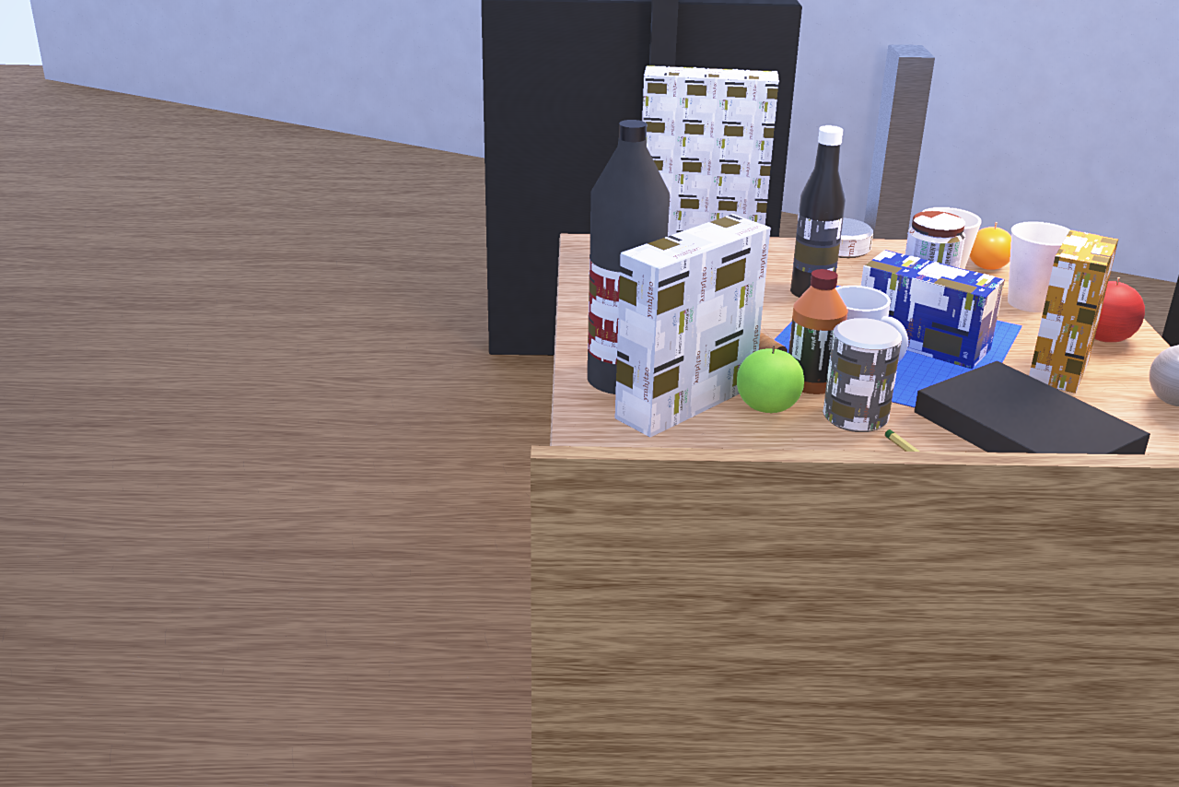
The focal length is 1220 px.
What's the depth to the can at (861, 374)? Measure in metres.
1.32
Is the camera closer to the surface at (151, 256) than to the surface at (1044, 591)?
No
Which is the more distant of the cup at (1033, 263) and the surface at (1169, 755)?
cup at (1033, 263)
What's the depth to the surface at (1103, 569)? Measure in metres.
1.07
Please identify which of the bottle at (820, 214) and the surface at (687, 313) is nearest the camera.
surface at (687, 313)
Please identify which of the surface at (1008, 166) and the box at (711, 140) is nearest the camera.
box at (711, 140)
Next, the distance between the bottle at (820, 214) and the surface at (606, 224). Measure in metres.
0.40
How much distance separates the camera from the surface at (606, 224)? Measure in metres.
1.33
